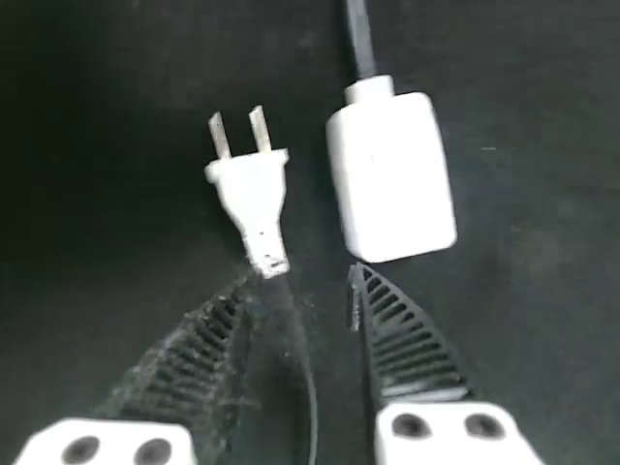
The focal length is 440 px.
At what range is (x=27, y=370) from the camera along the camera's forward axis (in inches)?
5.44

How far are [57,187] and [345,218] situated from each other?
8.8 centimetres

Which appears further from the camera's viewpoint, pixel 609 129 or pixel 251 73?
pixel 609 129

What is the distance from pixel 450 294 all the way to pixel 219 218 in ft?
0.29

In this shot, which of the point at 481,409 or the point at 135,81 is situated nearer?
the point at 481,409

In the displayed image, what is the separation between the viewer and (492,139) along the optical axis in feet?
0.52

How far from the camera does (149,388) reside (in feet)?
0.28

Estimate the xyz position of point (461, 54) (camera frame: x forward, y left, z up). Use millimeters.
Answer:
(150, -53, 58)

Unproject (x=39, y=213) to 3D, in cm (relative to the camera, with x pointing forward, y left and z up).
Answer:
(13.3, 8.0, 0.4)

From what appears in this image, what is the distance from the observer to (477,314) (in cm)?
16.6

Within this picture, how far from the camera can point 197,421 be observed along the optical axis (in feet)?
0.26

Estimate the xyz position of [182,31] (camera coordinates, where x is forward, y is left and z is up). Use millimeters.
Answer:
(133, 37, 58)

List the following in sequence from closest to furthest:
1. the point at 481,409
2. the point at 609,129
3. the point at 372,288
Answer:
1. the point at 481,409
2. the point at 372,288
3. the point at 609,129

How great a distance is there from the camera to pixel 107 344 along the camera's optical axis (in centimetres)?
14.2

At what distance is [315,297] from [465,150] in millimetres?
74

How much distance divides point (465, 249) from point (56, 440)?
137 mm

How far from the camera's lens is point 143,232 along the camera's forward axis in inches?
5.48

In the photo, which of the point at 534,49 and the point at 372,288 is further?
the point at 534,49

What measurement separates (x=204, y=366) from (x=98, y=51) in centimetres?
9.7

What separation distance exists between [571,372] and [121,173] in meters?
0.18

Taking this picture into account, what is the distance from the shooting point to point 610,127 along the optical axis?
0.17m

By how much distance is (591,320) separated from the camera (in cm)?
17.6

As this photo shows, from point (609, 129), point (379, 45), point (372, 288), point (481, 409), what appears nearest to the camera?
point (481, 409)
